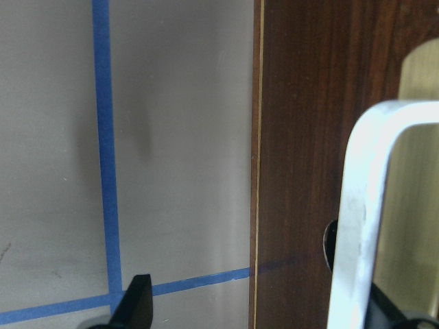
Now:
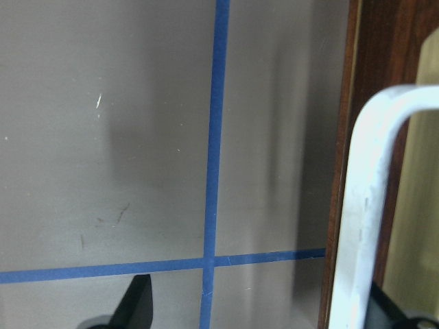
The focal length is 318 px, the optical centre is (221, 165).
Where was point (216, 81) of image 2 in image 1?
[102, 100]
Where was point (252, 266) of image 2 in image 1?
[168, 296]
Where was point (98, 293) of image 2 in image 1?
out of view
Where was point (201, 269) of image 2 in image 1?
[108, 307]
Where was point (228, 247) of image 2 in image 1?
hidden
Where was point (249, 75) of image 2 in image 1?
[140, 92]
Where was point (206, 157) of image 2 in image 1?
[100, 185]
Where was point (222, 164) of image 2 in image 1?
[120, 190]
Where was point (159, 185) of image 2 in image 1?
[45, 219]
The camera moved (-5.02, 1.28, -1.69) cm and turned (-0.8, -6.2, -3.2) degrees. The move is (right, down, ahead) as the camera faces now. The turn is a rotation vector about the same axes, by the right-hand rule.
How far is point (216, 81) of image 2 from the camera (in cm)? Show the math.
Same point in image 1: (102, 100)
Lens distortion: small
Without the rotation = (102, 100) rotated by (0.8, 6.2, 3.2) degrees = (143, 92)
Shift in x = 143 - 216 = -73 px
Pixels from centre = 143 - 221 = -78 px
Depth = (focal length * move right - pixels from centre * move ahead) / shift = (318 * (-5.02) - (-78) * (-1.69)) / (-73) = (-1596.36 - 131.82) / (-73) = -1728.18 / (-73) = 23.7 cm
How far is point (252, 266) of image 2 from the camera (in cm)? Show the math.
Same point in image 1: (168, 296)
Lens distortion: small
Without the rotation = (168, 296) rotated by (0.8, 6.2, 3.2) degrees = (196, 287)
Shift in x = 196 - 252 = -56 px
Pixels from centre = 196 - 221 = -25 px
Depth = (focal length * move right - pixels from centre * move ahead) / shift = (318 * (-5.02) - (-25) * (-1.69)) / (-56) = (-1596.36 - 42.25) / (-56) = -1638.61 / (-56) = 29.3 cm
